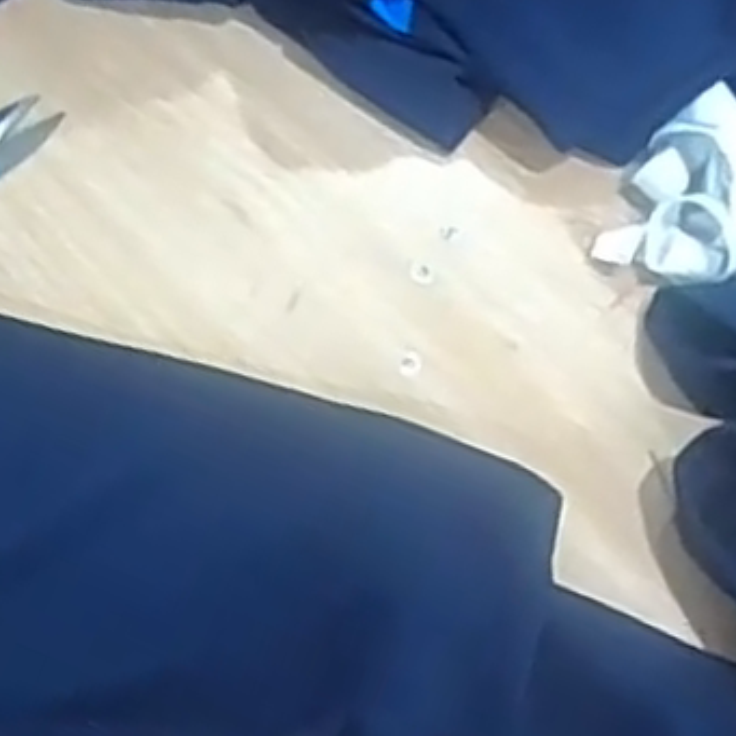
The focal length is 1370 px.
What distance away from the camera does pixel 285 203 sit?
1.975ft

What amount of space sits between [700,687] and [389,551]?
0.394ft

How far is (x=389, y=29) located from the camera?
623 mm

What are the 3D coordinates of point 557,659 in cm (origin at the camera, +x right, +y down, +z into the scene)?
(6.8, 10.5, 50.2)

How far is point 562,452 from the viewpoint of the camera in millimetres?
561

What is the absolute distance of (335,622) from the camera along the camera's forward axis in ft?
1.636

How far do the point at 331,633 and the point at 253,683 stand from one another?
0.033m

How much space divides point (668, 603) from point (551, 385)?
0.101 meters

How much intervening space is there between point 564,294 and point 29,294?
228 millimetres

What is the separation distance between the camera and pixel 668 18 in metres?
0.615

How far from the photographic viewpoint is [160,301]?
578 millimetres

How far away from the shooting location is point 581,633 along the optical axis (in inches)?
20.04

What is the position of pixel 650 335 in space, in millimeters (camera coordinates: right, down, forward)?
(118, -14, 587)

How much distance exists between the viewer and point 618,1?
0.615 m

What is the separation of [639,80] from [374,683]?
11.62 inches

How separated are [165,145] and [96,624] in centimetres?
22.8

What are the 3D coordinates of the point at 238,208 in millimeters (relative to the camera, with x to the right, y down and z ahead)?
(-57, -70, 600)

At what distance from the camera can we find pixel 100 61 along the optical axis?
62.8 cm
